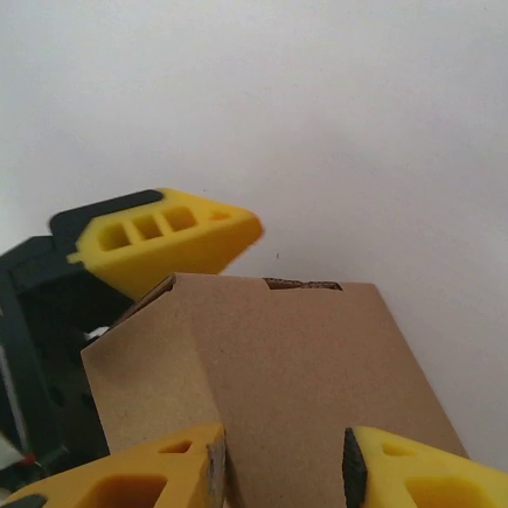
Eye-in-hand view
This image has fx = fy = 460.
Input: How far does the TCP still need to travel forward to reach the level of the cardboard near column 286, row 361? Roughly is fine.
Output: Approximately 3 centimeters
